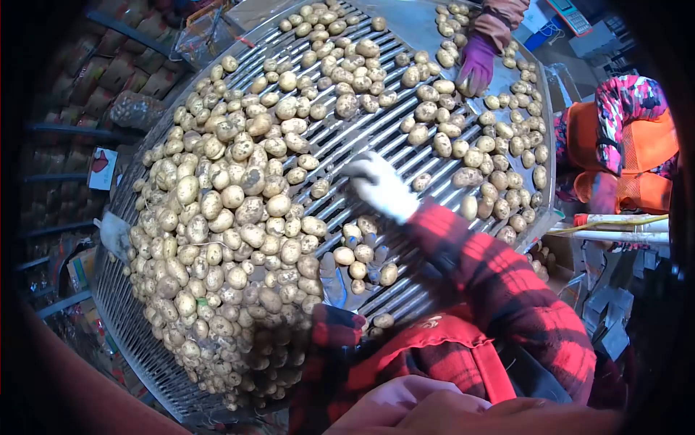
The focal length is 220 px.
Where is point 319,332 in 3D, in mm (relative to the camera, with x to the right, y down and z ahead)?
(-55, 207, 385)

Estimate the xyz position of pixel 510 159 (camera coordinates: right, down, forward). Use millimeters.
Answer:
(447, -176, 475)

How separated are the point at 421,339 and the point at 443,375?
2.75 inches

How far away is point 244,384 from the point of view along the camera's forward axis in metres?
0.445

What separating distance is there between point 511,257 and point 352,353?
33.9cm

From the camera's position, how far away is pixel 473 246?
32.5 cm

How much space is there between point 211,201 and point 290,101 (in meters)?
0.273

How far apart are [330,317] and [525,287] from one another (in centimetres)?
33.4

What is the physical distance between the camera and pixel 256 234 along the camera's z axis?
405 mm

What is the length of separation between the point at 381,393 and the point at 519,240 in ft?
1.735

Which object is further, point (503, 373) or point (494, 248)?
point (494, 248)

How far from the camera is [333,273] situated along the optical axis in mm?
395

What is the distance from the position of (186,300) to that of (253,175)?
28.2cm

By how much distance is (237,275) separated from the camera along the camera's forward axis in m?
0.402

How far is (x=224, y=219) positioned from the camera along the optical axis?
39.4 cm

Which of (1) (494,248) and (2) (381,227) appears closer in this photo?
(1) (494,248)

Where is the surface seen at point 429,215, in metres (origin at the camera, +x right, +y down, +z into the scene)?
(0.138, -0.014, 0.360)

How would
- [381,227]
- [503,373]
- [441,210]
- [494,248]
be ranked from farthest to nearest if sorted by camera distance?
[381,227] > [441,210] > [494,248] > [503,373]

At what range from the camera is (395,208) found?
0.378 m

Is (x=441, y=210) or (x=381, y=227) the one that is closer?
(x=441, y=210)

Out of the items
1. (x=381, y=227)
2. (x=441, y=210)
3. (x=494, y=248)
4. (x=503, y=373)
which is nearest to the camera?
(x=503, y=373)

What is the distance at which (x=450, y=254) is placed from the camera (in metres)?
0.348

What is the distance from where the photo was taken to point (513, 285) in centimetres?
22.4
